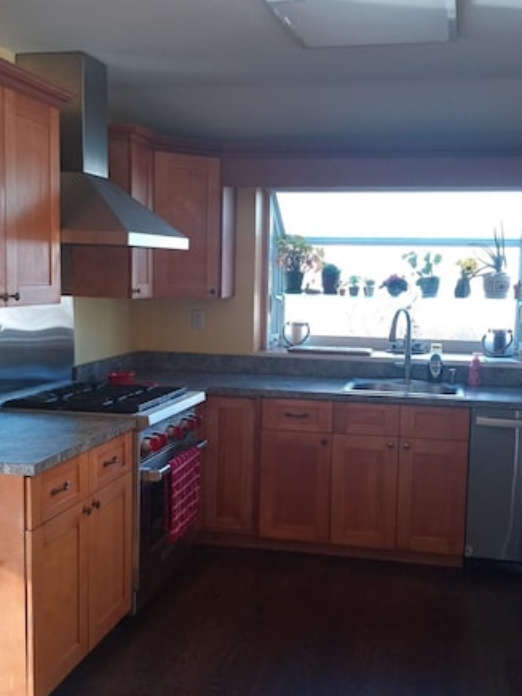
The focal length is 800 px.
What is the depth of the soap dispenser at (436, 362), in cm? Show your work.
Endpoints: (435, 342), (435, 381)
Real size ≈ 21.6 cm
Apparent size = 381 − 342 = 39 px
Depth = focal length × real size / apparent size = 800 × 21.6 / 39 = 443.1 cm
